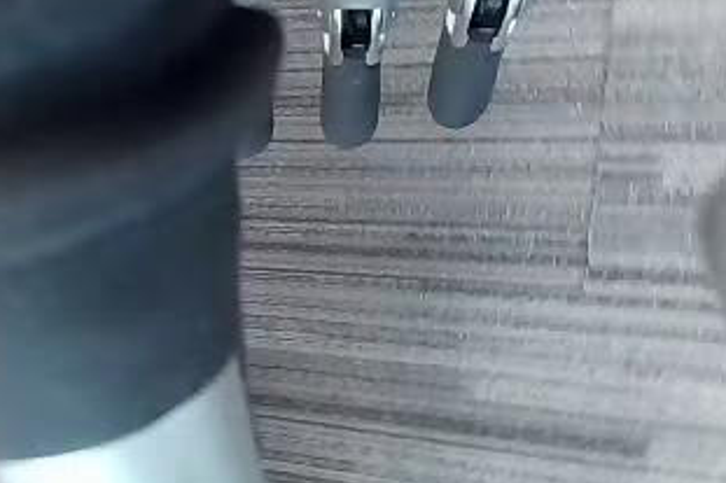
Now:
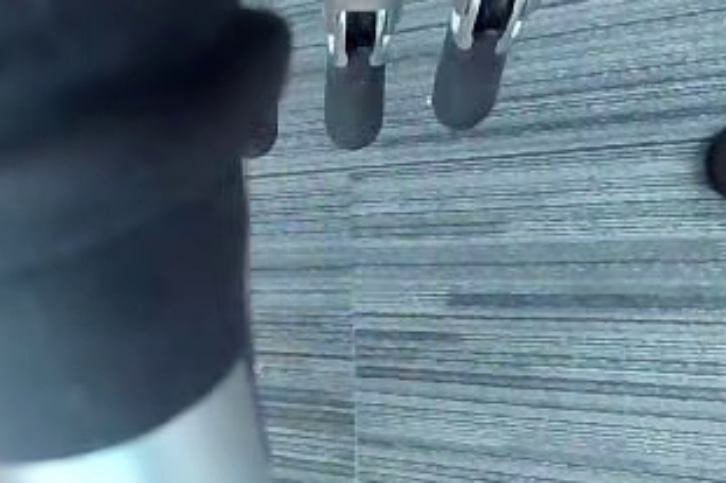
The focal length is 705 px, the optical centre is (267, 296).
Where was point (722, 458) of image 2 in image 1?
out of view
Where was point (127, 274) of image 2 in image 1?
on the gripper
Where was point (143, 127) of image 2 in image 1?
on the gripper
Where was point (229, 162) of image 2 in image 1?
on the gripper
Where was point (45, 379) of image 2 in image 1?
on the gripper
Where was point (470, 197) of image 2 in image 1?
hidden
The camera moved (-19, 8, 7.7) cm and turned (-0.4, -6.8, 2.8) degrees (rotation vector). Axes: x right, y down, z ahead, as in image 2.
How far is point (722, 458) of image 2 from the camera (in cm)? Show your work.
In image 1: out of view, so can't triangulate
Estimated depth ≈ 54.0 cm
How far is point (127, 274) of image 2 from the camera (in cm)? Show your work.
In image 1: it moves with the camera, so can't triangulate
Estimated depth ≈ 5.0 cm
